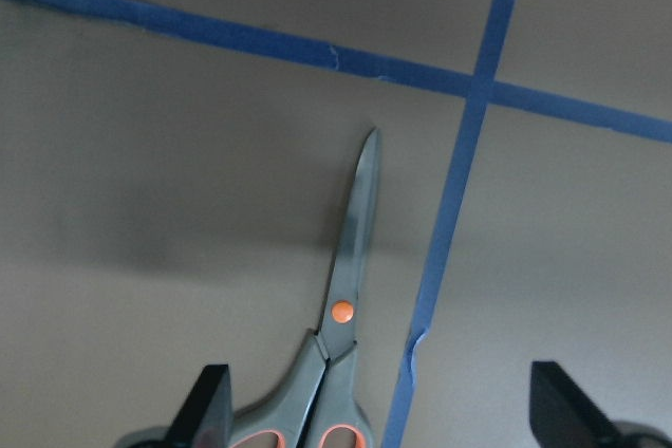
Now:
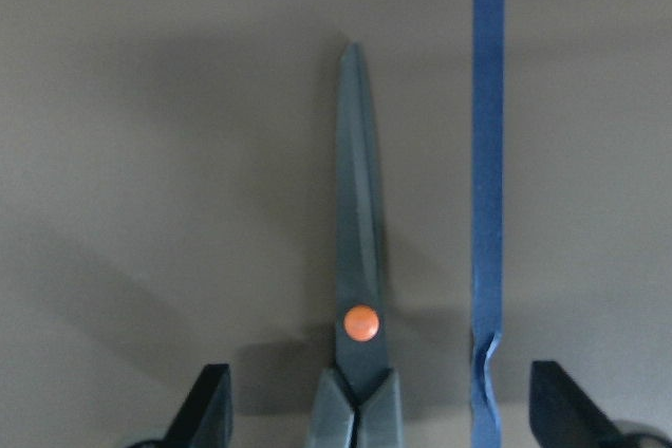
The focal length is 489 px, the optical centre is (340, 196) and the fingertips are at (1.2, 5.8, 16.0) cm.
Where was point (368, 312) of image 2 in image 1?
[347, 305]
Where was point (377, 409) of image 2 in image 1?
[341, 365]
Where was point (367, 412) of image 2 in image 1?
[333, 365]
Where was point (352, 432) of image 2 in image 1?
[321, 377]
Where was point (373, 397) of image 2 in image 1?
[340, 358]
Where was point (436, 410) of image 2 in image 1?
[377, 371]
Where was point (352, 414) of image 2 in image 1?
[324, 365]
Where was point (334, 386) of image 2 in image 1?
[315, 347]
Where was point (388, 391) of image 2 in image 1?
[350, 355]
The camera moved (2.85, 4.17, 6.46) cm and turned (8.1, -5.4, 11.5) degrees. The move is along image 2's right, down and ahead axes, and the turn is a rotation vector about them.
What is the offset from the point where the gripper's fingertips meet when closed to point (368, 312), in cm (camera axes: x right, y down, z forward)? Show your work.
Same point in image 1: (347, 305)
Lens distortion: small
Without the rotation = (347, 305) rotated by (-8.1, 5.4, -11.5) degrees = (424, 373)
Shift in y = 373 - 312 = 61 px
Pixels from centre = 373 - 196 = 177 px
Depth = (focal length * move down - pixels from centre * move ahead) / shift = (489 * 4.17 - 177 * 6.46) / 61 = (2039.13 - 1143.42) / 61 = 895.71 / 61 = 14.7 cm
Right of the camera = (x - centre x) * depth / focal length = (368 - 340) * 14.7 / 489 = 0.8 cm
Down from the camera = (y - centre y) * depth / focal length = (312 - 196) * 14.7 / 489 = 3.5 cm
Offset = (right, down, depth) - fingertips = (0.8, 3.5, 14.7) - (1.2, 5.8, 16.0) = (-0.4, -2.3, -1.3) cm
Between the fingers? no
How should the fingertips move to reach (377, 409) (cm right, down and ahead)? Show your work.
Same point in image 1: (341, 365)
Lens distortion: small
Without the rotation = (341, 365) rotated by (-8.1, 5.4, -11.5) degrees = (432, 440)
Shift in x = 432 - 377 = 55 px
Pixels from centre = 432 - 340 = 92 px
Depth = (focal length * move right - pixels from centre * move ahead) / shift = (489 * 2.85 - 92 * 6.46) / 55 = (1393.65 - 594.32) / 55 = 799.33 / 55 = 14.5 cm
Right of the camera = (x - centre x) * depth / focal length = (377 - 340) * 14.5 / 489 = 1.1 cm
Down from the camera = (y - centre y) * depth / focal length = (409 - 196) * 14.5 / 489 = 6.3 cm
Offset = (right, down, depth) - fingertips = (1.1, 6.3, 14.5) - (1.2, 5.8, 16.0) = (-0.1, 0.5, -1.5) cm
Between the fingers? yes
